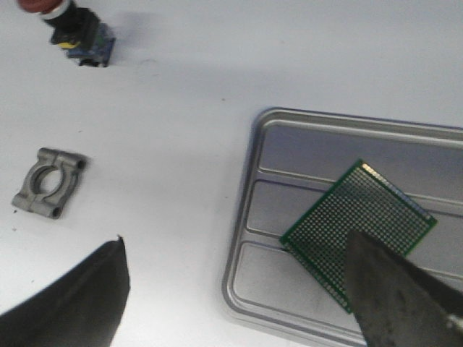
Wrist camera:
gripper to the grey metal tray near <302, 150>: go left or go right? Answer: right
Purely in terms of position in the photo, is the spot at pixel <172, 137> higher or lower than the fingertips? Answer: higher
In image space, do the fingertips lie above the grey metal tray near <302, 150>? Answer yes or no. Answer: no
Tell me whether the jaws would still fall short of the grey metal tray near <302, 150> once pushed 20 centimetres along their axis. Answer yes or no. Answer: no
